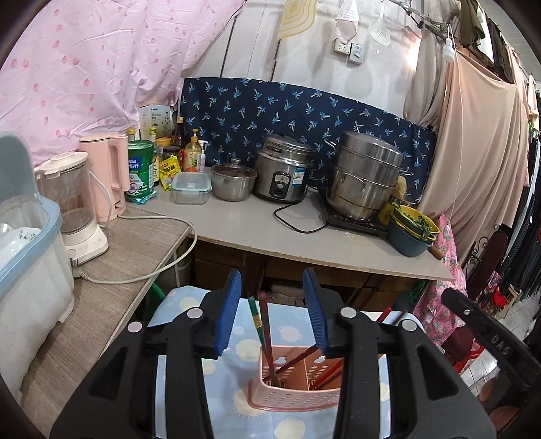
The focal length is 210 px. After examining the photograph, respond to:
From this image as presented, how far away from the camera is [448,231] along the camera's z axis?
70.9 cm

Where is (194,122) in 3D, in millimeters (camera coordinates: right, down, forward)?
(-423, -534, 1001)

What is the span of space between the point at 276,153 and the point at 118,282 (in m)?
0.685

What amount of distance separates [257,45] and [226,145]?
624mm

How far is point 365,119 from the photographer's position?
90.8 centimetres

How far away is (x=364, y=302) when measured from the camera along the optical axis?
0.866 m

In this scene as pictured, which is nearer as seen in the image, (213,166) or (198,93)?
(213,166)

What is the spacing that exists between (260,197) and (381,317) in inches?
29.09

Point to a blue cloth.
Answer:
(224,396)

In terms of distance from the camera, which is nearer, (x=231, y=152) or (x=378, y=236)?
(x=378, y=236)

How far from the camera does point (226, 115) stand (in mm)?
979

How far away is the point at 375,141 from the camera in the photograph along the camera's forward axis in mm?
648

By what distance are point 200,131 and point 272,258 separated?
0.808m

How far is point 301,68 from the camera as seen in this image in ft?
2.984

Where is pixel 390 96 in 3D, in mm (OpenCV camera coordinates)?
(704, -729, 928)

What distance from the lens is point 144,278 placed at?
0.351 meters

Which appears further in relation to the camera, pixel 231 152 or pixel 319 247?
pixel 231 152

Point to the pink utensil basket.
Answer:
(293, 388)

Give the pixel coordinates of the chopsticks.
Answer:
(261,333)

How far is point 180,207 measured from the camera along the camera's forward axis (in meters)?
0.686
